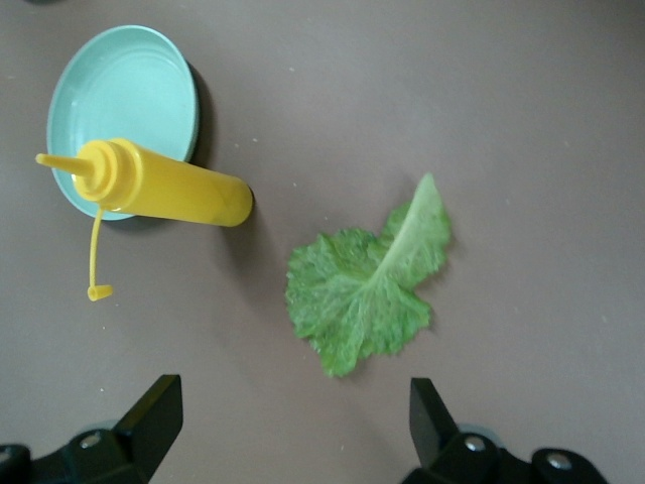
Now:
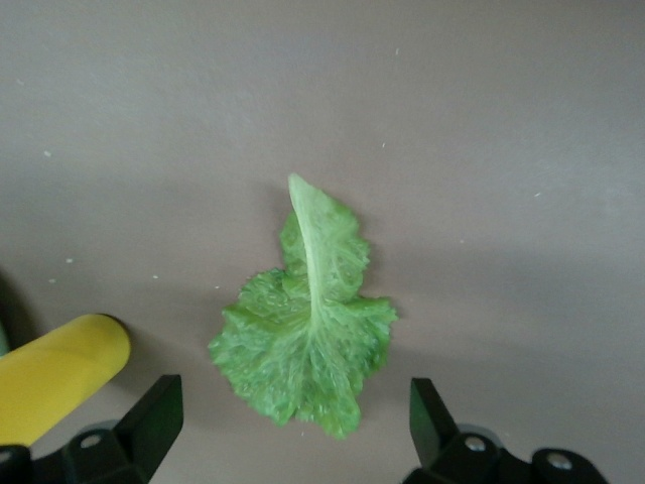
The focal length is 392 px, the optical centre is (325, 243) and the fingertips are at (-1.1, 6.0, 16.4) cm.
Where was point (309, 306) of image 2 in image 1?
[374, 270]
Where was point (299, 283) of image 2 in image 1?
[380, 251]
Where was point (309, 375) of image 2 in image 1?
[340, 318]
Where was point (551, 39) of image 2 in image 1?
out of view
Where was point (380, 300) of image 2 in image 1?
[424, 304]
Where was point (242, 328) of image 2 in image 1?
[323, 252]
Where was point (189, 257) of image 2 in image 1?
[324, 187]
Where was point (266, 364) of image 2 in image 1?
[318, 289]
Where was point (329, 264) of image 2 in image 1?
[409, 250]
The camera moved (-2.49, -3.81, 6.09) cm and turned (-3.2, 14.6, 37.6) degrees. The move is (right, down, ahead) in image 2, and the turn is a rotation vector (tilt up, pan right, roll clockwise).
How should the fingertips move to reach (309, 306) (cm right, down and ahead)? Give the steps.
Same point in image 1: (374, 270)
Lens distortion: small
Without the rotation = (374, 270) rotated by (3.2, -14.6, -37.6) degrees = (280, 246)
Shift in y = 246 - 306 = -60 px
Pixels from centre = 246 - 243 = 3 px
Depth = (focal length * move down - pixels from centre * move ahead) / shift = (392 * (-3.81) - 3 * 6.09) / (-60) = (-1493.52 - 18.27) / (-60) = -1511.79 / (-60) = 25.2 cm
Right of the camera = (x - centre x) * depth / focal length = (309 - 325) * 25.2 / 392 = -1.0 cm
Down from the camera = (y - centre y) * depth / focal length = (306 - 243) * 25.2 / 392 = 4.0 cm
From the fingertips = (right, down, depth) - fingertips = (-1.0, 4.0, 25.2) - (-1.1, 6.0, 16.4) = (0.1, -2.0, 8.8) cm
Is that point where the fingertips would close? no
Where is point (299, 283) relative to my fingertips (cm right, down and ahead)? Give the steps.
Same point in image 1: (380, 251)
Lens distortion: small
Without the rotation = (380, 251) rotated by (3.2, -14.6, -37.6) degrees = (273, 227)
Shift in y = 227 - 283 = -56 px
Pixels from centre = 227 - 243 = -16 px
Depth = (focal length * move down - pixels from centre * move ahead) / shift = (392 * (-3.81) - (-16) * 6.09) / (-56) = (-1493.52 - (-97.44)) / (-56) = -1396.08 / (-56) = 24.9 cm
Right of the camera = (x - centre x) * depth / focal length = (299 - 325) * 24.9 / 392 = -1.7 cm
Down from the camera = (y - centre y) * depth / focal length = (283 - 243) * 24.9 / 392 = 2.5 cm
From the fingertips = (right, down, depth) - fingertips = (-1.7, 2.5, 24.9) - (-1.1, 6.0, 16.4) = (-0.6, -3.5, 8.5) cm
Is that point where the fingertips would close? no
